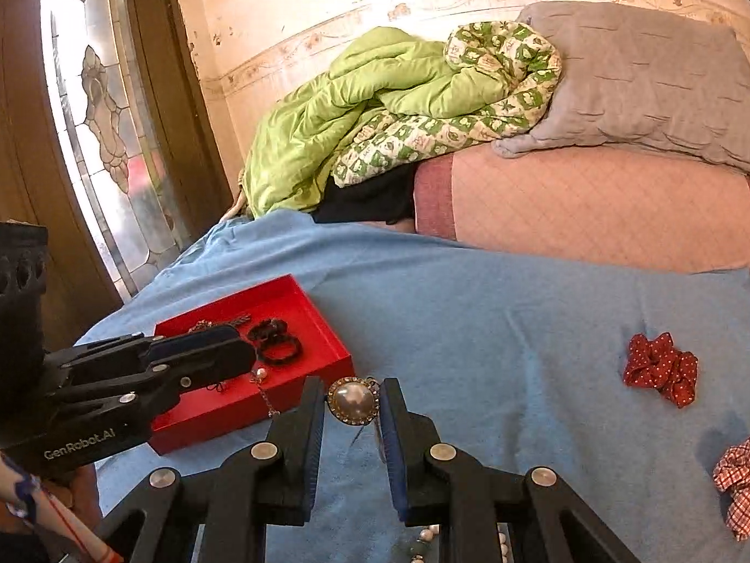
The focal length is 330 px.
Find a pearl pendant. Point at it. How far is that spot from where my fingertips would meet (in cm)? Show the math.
Where the fingertips would meet: at (350, 391), depth ≈ 12.9 cm
Pearl pendant: at (353, 403), depth ≈ 11.6 cm
Forward = object depth − fingertip depth = 11.6 − 12.9 = -1.3 cm
Right of the fingertips ≈ 0.1 cm
Down from the fingertips ≈ 0.1 cm
Distance = √(forward² + right² + down²) = √((-1.3)² + 0.1² + 0.1²) = 1.3 cm
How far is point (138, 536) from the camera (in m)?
0.049
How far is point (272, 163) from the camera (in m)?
0.765
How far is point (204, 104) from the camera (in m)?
1.060
